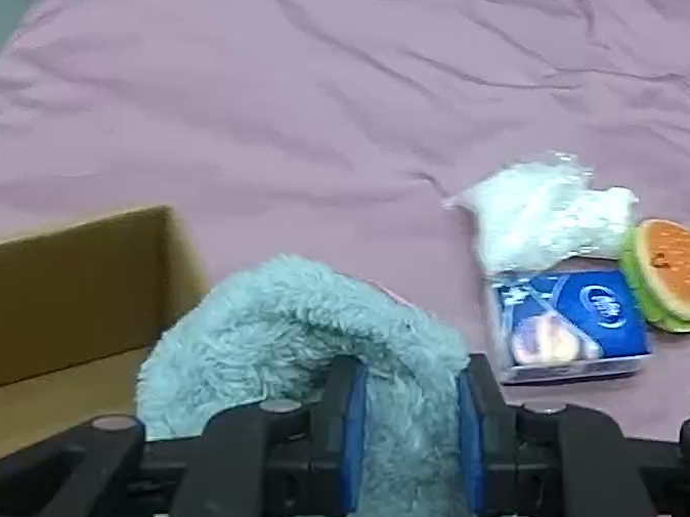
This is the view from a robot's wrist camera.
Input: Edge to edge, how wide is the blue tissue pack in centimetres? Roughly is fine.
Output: about 5 centimetres
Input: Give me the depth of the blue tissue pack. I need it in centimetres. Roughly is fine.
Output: about 35 centimetres
